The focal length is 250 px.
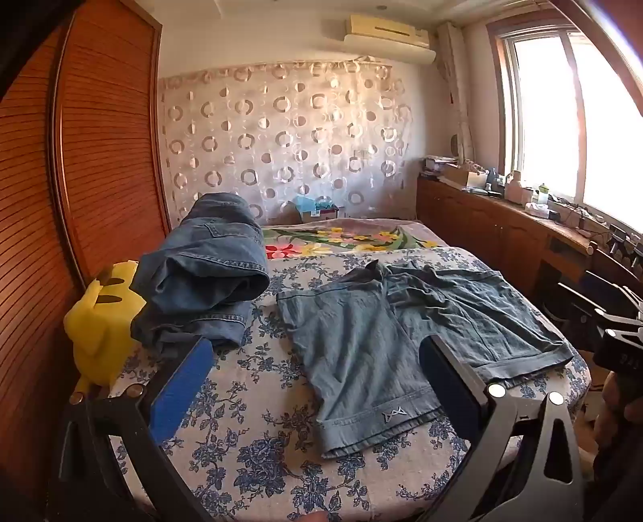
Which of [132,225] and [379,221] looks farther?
[379,221]

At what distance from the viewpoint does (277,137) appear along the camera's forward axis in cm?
189.7

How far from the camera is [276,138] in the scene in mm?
1899

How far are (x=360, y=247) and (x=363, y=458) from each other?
1.14 m

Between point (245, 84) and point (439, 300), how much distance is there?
87.50 inches

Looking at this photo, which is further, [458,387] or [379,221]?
[379,221]

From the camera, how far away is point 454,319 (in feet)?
1.05

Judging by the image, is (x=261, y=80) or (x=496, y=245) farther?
(x=261, y=80)

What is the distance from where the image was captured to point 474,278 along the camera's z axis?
42.2cm

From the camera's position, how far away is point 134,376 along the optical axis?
24.0 cm

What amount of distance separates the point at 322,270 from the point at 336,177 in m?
1.87

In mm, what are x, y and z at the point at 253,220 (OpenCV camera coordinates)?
(-105, -85, 406)

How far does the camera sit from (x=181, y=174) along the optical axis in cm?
189.0

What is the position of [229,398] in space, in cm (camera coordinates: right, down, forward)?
(-9.4, 13.9, 23.2)

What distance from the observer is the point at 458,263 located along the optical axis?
0.48 metres

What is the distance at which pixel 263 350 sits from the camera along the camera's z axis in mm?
299

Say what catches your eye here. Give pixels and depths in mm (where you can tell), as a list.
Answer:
- cabinet (498,229): 1285 mm
- bed (249,453): 176 mm
- air conditioner (388,36)
- plush toy (100,325)
- wardrobe (93,152)
- window (563,112)

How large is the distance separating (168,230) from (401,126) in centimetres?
210.4
